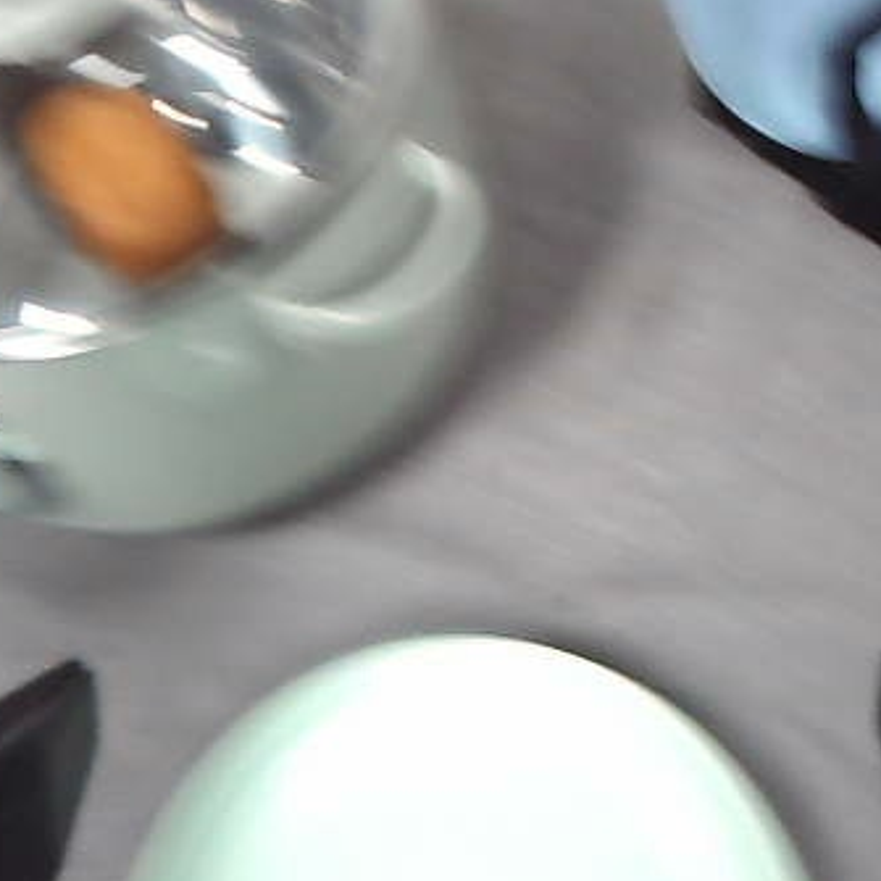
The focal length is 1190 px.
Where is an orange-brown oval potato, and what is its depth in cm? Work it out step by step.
Position in the image: (124, 177)
Edge pixels: (61, 212), (180, 136)
Size in the image = sqrt((180 - 61)^2 + (212 - 136)^2) = 141 px
Actual size: about 5.2 cm
Depth = focal length * actual size / size in the image = 1190 * 5.2 / 141 = 43.9 cm
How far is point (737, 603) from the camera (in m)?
0.404
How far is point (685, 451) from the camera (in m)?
0.437
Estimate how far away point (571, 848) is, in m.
0.365
